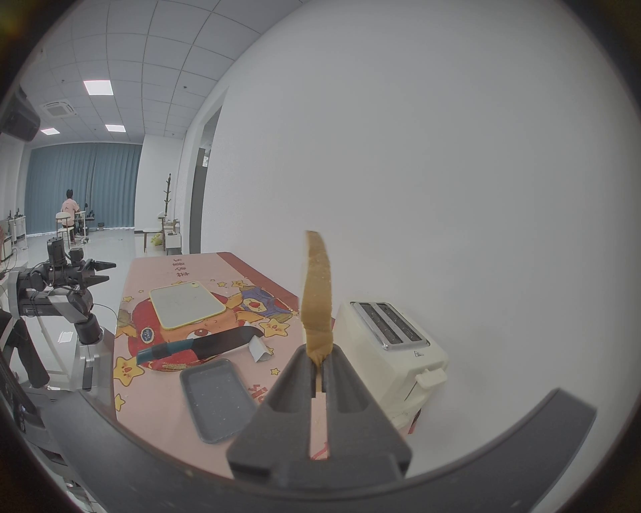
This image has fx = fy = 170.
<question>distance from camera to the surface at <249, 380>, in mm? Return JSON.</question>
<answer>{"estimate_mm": 278}</answer>
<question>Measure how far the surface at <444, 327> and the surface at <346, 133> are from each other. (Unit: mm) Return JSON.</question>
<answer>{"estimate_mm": 624}</answer>
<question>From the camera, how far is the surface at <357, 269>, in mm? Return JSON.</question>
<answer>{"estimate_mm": 496}</answer>
